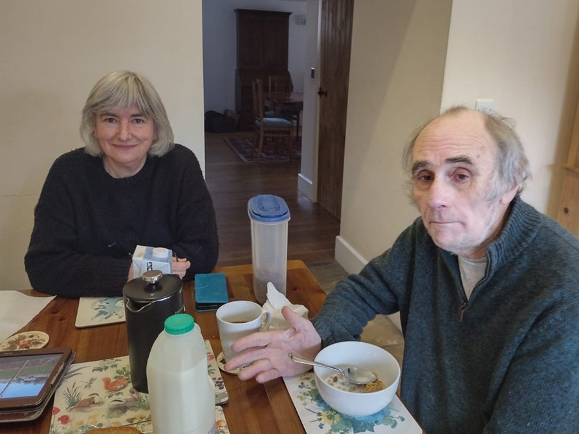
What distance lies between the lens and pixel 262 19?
8404 mm

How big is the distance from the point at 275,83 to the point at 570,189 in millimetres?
5772

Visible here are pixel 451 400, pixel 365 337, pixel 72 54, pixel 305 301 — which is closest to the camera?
pixel 451 400

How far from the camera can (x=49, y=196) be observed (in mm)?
1400

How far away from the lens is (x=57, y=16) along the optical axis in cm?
189

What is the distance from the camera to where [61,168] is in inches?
56.7

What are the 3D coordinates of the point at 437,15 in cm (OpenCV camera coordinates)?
(62, -84, 205)

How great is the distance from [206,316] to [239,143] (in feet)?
21.1

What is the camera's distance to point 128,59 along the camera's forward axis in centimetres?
199

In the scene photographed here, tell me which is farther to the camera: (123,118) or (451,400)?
(123,118)

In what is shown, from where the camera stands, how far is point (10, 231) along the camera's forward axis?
209 centimetres

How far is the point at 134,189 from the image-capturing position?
1.48 m

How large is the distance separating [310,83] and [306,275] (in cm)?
349

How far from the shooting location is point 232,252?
344cm

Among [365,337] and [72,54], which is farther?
[365,337]

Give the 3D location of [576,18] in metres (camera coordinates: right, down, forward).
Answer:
(1.26, -0.87, 2.15)

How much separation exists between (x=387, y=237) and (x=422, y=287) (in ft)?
4.88

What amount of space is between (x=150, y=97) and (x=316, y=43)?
3.26 meters

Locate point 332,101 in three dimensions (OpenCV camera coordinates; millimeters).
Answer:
(357, -949, 4047)

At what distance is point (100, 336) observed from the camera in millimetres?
1075

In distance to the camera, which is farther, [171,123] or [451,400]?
[171,123]

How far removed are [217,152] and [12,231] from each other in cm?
480

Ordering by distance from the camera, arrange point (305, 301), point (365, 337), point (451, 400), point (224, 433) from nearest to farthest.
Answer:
point (224, 433), point (451, 400), point (305, 301), point (365, 337)
